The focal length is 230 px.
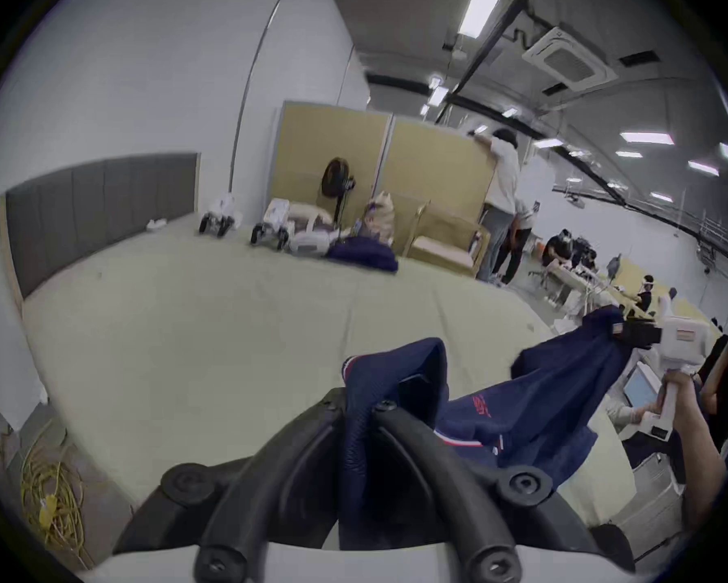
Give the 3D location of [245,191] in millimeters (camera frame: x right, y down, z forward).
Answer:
(-986, -841, 1662)

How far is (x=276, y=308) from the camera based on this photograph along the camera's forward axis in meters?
0.55

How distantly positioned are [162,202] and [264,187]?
3.984 ft

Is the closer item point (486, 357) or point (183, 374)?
point (183, 374)

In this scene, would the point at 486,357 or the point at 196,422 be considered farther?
the point at 486,357

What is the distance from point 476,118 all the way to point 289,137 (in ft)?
20.56

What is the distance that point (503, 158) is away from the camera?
1488 millimetres

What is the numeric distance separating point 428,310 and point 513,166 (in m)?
1.69

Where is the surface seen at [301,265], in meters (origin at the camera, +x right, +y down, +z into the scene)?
(-0.221, -0.094, 0.800)

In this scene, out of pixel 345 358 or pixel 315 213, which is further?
pixel 315 213

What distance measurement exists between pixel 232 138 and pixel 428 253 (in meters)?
1.66

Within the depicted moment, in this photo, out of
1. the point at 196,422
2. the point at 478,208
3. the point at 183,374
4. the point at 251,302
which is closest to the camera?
the point at 196,422

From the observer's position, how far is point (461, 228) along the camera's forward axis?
1.89 m

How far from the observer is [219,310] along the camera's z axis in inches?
19.06

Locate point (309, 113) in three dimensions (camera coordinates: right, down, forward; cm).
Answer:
(-46.9, -156.8, 161.1)

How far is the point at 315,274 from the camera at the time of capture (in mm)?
759

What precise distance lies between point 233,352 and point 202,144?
4.643ft

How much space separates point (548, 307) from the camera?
2.61m

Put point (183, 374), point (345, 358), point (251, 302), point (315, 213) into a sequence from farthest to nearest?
point (315, 213), point (251, 302), point (345, 358), point (183, 374)

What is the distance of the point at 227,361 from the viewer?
370 millimetres

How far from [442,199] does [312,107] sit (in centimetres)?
142.7

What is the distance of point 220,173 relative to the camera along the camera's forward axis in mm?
1289

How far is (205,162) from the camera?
110.4cm
